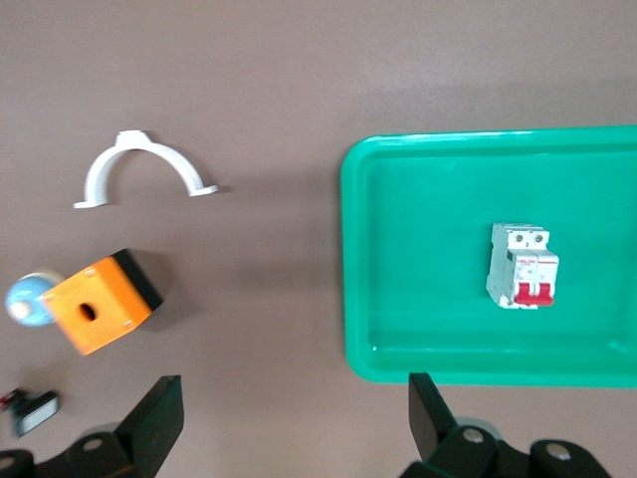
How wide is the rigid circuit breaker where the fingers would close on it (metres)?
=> 0.062 metres
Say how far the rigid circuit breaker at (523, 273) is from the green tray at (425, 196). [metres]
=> 0.115 metres
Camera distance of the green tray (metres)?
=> 0.389 metres
